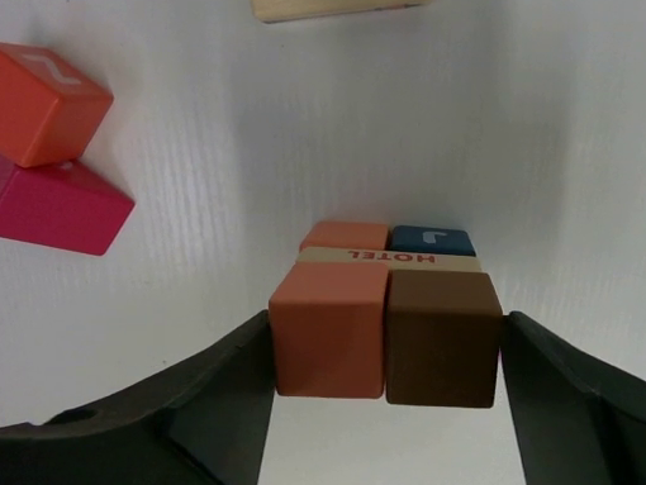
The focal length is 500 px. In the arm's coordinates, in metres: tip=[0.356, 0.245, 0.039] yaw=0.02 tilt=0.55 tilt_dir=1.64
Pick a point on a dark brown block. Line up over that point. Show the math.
Dark brown block: at (445, 314)
Where the gripper would land: (390, 322)
Error right in the picture: about 0.015 m
Error up in the picture: about 0.011 m
Picture right, in the arm's axes = (cos(yaw), sin(yaw)) = (cos(0.02), sin(0.02)) = (1.000, 0.020)
Picture up, in the arm's axes = (-sin(yaw), cos(yaw)) = (-0.020, 1.000)
Move = error right * picture right + error up * picture up = 0.015 * (1.000, 0.020) + 0.011 * (-0.020, 1.000) = (0.015, 0.011) m
New position = tip + move = (0.356, 0.245) + (0.015, 0.011) = (0.371, 0.256) m
Length of the move = sqrt(0.015^2 + 0.011^2) = 0.019 m
Lined up to begin with (within 0.02 m)? 0.019 < 0.02, so yes
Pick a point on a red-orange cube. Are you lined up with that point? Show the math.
Red-orange cube: at (44, 110)
Where the gripper would land: (390, 322)
Error right in the picture: about -0.112 m
Error up in the picture: about 0.061 m
Picture right, in the arm's axes = (cos(yaw), sin(yaw)) = (cos(0.02), sin(0.02)) = (1.000, 0.020)
Picture up, in the arm's axes = (-sin(yaw), cos(yaw)) = (-0.020, 1.000)
Move = error right * picture right + error up * picture up = -0.112 * (1.000, 0.020) + 0.061 * (-0.020, 1.000) = (-0.113, 0.059) m
New position = tip + move = (0.356, 0.245) + (-0.113, 0.059) = (0.243, 0.304) m
Length of the move = sqrt((-0.113)^2 + 0.059^2) = 0.127 m
Lined up (within 0.02 m)? 0.127 >= 0.02, so no
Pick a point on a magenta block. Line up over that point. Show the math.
Magenta block: at (56, 205)
Where the gripper would land: (390, 322)
Error right in the picture: about -0.122 m
Error up in the picture: about 0.027 m
Picture right, in the arm's axes = (cos(yaw), sin(yaw)) = (cos(0.02), sin(0.02)) = (1.000, 0.020)
Picture up, in the arm's axes = (-sin(yaw), cos(yaw)) = (-0.020, 1.000)
Move = error right * picture right + error up * picture up = -0.122 * (1.000, 0.020) + 0.027 * (-0.020, 1.000) = (-0.123, 0.025) m
New position = tip + move = (0.356, 0.245) + (-0.123, 0.025) = (0.233, 0.270) m
Length of the move = sqrt((-0.123)^2 + 0.025^2) = 0.126 m
Lined up to begin with (within 0.02 m)? 0.126 >= 0.02, so no
